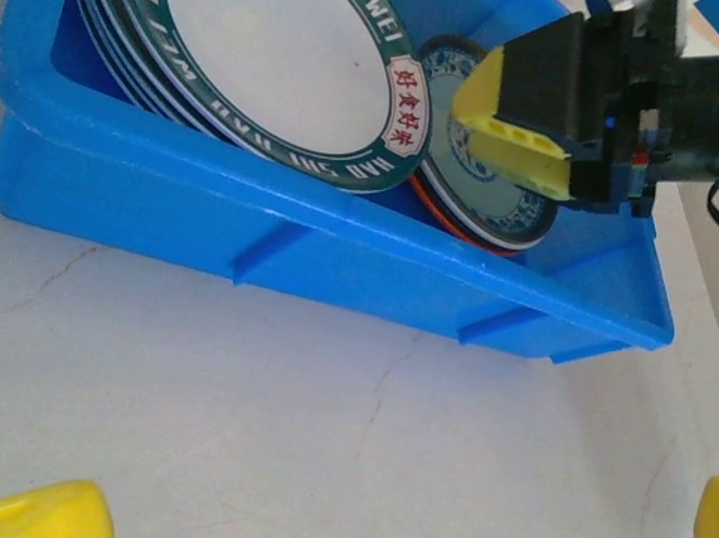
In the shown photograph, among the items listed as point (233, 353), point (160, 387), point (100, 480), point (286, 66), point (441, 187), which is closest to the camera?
point (100, 480)

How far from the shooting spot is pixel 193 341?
0.846 ft

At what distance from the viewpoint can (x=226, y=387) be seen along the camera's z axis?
10.21 inches

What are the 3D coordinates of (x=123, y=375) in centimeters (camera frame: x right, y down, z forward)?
(-9.3, 4.2, 23.4)

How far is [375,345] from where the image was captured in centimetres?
32.3

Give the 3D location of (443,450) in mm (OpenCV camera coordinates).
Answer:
(47, 103, 328)

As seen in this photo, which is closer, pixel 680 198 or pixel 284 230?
pixel 284 230

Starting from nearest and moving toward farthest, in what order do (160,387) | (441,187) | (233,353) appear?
1. (160,387)
2. (233,353)
3. (441,187)

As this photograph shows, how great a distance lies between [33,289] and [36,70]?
0.101 metres

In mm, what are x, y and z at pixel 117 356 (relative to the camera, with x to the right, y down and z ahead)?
(-96, 35, 236)

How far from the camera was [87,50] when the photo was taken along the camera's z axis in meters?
0.260

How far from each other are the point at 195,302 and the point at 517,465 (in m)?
0.227

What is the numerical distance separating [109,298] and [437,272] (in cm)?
13.6

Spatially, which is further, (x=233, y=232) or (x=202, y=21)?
(x=202, y=21)

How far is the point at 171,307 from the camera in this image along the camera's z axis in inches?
10.12

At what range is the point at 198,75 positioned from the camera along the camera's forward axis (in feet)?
0.839

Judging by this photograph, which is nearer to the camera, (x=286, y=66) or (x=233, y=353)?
(x=233, y=353)

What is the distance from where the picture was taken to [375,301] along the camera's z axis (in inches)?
11.89

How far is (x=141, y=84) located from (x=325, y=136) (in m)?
0.089

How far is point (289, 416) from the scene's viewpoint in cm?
27.4

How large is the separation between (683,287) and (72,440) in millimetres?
642

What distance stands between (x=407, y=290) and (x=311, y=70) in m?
0.132

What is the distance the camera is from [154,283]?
0.842 ft
